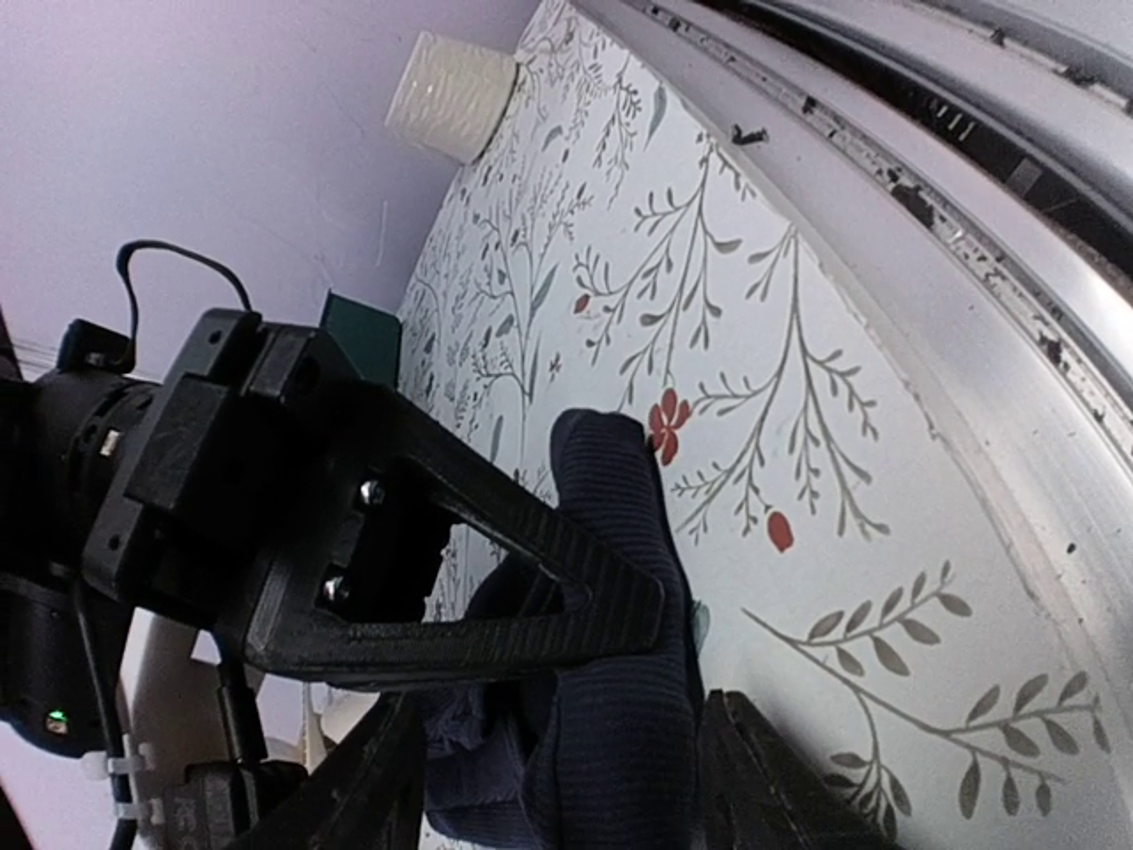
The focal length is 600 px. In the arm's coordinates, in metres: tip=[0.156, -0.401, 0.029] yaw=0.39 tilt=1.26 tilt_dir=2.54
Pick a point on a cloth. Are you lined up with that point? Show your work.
Cloth: pixel (576, 757)
Going straight down, the gripper lands at: (631, 719)
Gap right in the picture ~ -0.009 m
Gap up in the picture ~ -0.007 m
Picture right, in the arm's axes = (cos(yaw), sin(yaw)) = (cos(0.39), sin(0.39)) = (0.925, 0.380)
Picture up, in the arm's axes = (-sin(yaw), cos(yaw)) = (-0.380, 0.925)
Move = gap right * picture right + gap up * picture up = -0.009 * (0.925, 0.380) + (-0.007) * (-0.380, 0.925) = (-0.006, -0.010) m
New position = tip + move = (0.156, -0.401) + (-0.006, -0.010) = (0.150, -0.411) m
Distance to move = sqrt((-0.006)**2 + (-0.010)**2) = 0.012 m
Lined up (within 0.02 m)? 0.012 < 0.02, so yes
